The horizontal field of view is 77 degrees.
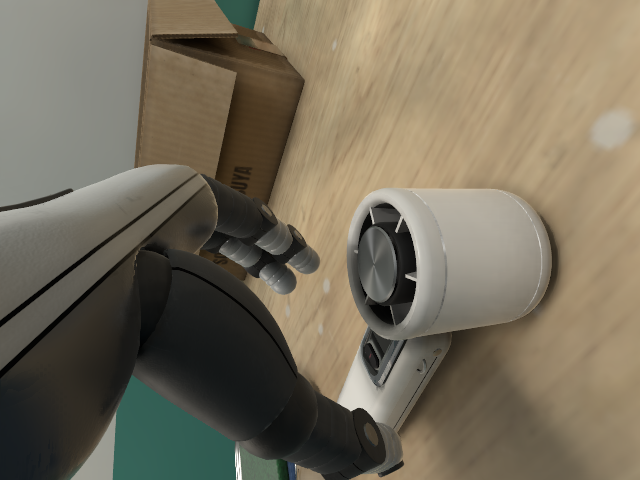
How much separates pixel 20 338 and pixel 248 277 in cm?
47.3

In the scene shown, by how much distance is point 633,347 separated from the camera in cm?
13.1

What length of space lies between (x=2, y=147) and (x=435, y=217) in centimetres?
67.2

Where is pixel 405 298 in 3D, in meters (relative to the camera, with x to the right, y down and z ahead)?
(0.031, 0.021, 0.146)

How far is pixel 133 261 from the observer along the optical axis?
0.08 metres

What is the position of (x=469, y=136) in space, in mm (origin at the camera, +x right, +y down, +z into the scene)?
(75, -52, 199)

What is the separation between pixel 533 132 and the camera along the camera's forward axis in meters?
0.17

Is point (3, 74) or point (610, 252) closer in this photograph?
point (610, 252)

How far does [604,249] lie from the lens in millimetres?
140

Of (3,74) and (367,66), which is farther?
(3,74)

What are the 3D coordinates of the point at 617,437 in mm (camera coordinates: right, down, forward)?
(99, 66, 133)

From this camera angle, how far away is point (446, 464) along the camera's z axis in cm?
19.9

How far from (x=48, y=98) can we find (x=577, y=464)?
68.1 cm

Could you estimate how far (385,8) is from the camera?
274 mm

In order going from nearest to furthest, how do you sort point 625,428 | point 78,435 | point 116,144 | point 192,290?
point 78,435 < point 192,290 < point 625,428 < point 116,144

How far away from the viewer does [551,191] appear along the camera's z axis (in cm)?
15.9

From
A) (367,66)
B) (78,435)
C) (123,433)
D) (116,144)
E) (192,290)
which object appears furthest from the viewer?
(123,433)

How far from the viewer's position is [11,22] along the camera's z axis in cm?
49.0

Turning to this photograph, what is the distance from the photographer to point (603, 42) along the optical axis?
145 millimetres

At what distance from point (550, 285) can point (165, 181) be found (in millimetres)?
145

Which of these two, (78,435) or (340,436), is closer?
(78,435)

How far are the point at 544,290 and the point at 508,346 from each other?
0.03m
